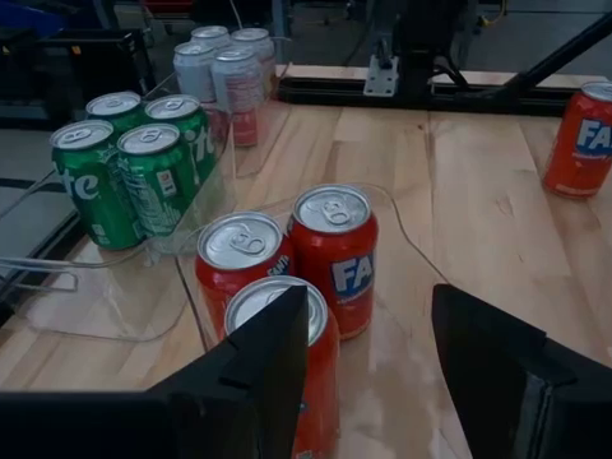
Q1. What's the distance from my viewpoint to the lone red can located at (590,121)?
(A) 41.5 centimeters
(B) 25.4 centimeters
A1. (A)

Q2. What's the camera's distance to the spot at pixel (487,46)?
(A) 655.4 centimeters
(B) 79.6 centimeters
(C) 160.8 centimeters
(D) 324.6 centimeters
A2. (D)

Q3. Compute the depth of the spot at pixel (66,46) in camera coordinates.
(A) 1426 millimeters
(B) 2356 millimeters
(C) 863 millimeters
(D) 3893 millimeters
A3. (B)

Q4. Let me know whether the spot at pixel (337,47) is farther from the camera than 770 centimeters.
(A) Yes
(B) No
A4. (B)

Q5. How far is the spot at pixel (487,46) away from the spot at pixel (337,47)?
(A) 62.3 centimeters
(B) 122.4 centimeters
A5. (B)

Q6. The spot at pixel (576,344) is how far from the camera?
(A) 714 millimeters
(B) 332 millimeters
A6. (B)

